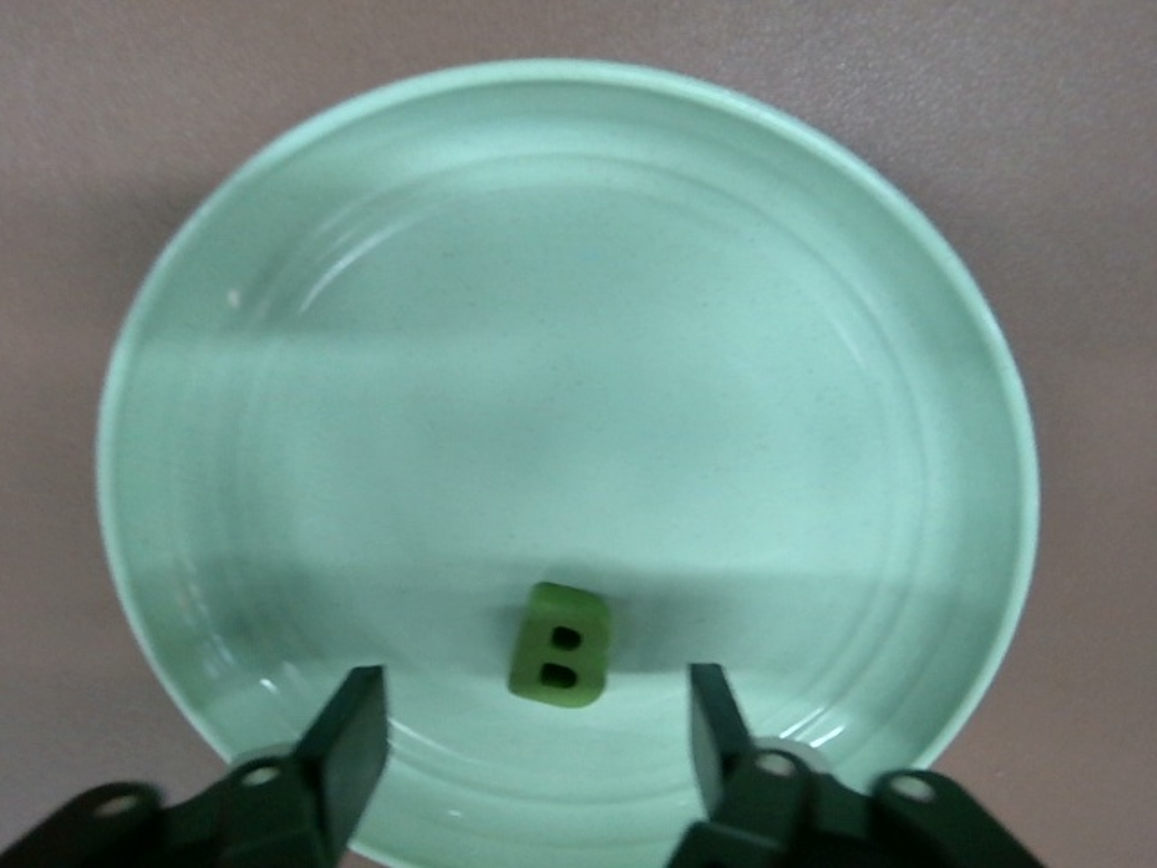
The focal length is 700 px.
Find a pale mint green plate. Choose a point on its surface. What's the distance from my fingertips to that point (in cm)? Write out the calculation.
Where the fingertips would meet: pixel (536, 691), depth ≈ 16.4 cm
Pale mint green plate: pixel (588, 326), depth ≈ 15.2 cm
Forward = object depth − fingertip depth = 15.2 − 16.4 = -1.2 cm
Right of the fingertips ≈ 1.2 cm
Down from the fingertips ≈ -8.4 cm
Total distance = √(forward² + right² + down²) = √((-1.2)² + 1.2² + (-8.4)²) = 8.6 cm
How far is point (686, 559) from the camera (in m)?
0.170
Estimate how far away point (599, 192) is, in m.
0.141
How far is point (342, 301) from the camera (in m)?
0.152
